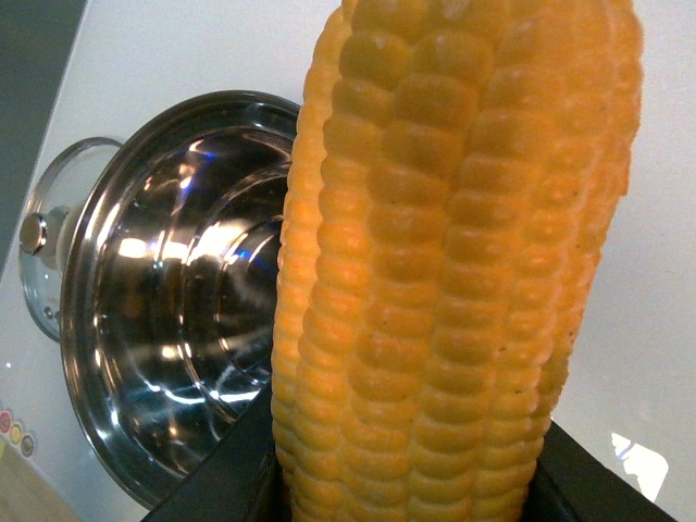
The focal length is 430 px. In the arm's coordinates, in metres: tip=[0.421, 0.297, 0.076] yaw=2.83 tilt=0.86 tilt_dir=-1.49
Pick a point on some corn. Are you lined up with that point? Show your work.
Corn: at (468, 127)
Where the gripper would land if lowered straight down: (382, 363)
Error right in the picture: about 0.028 m
Error up in the picture: about 0.027 m
Picture right, in the arm's axes = (cos(yaw), sin(yaw)) = (cos(2.83), sin(2.83)) = (-0.952, 0.307)
Picture up, in the arm's axes = (-sin(yaw), cos(yaw)) = (-0.307, -0.952)
Move = error right * picture right + error up * picture up = 0.028 * (-0.952, 0.307) + 0.027 * (-0.307, -0.952) = (-0.035, -0.017) m
Target = tip + move = (0.421, 0.297) + (-0.035, -0.017) = (0.386, 0.280) m
Distance to move = sqrt((-0.035)^2 + (-0.017)^2) = 0.039 m
Lined up (within 0.02 m)? 0.039 >= 0.02, so no
